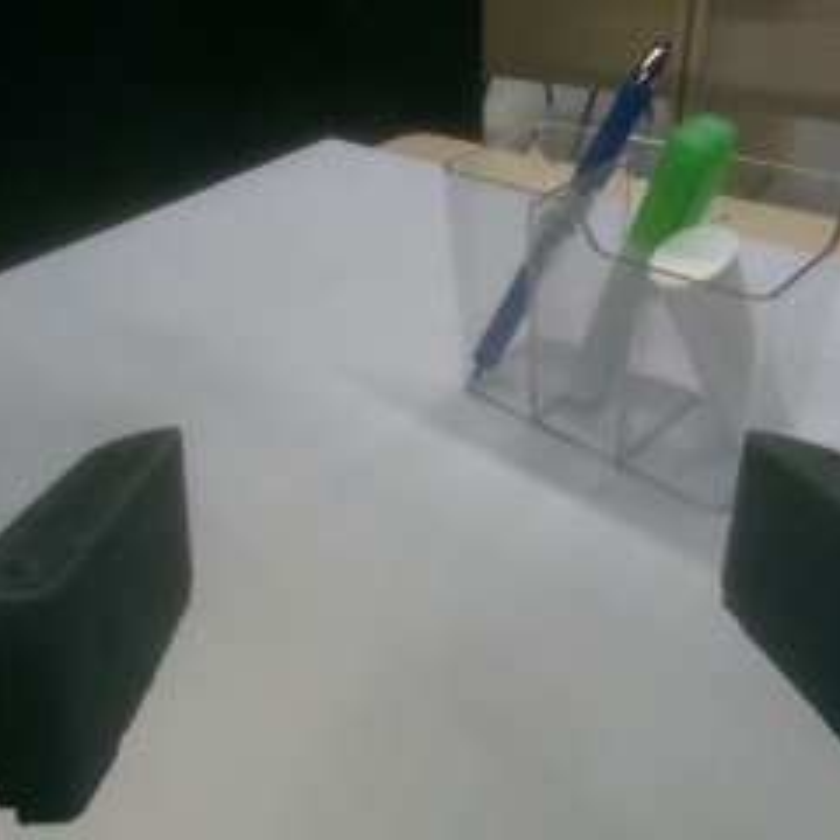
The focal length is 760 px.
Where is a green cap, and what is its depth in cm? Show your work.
Pixel: (649, 246)
Edges: (655, 175), (710, 197)
Size in the image = √((710 − 655)² + (197 − 175)²) = 59 px
Real size ≈ 1.9 cm
Depth = focal length × real size / size in the image = 760 × 1.9 / 59 = 24.5 cm
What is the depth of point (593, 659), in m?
0.23
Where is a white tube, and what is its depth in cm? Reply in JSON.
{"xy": [715, 323], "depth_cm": 22.4}
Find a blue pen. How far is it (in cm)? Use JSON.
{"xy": [565, 218], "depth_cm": 24.7}
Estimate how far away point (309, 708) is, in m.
0.22
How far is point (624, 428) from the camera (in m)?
0.28
